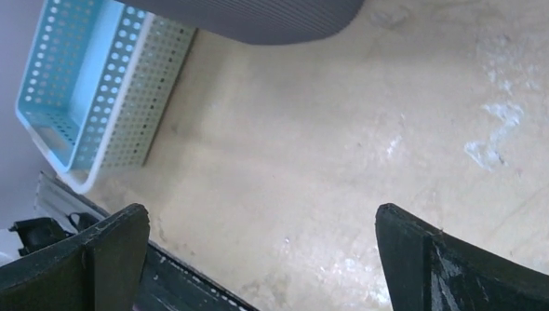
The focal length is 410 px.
Out of the point at (109, 161) and the point at (297, 60), which is closer in? Answer in a sentence. -> Of the point at (297, 60) and the point at (109, 161), the one nearer the lens is the point at (297, 60).
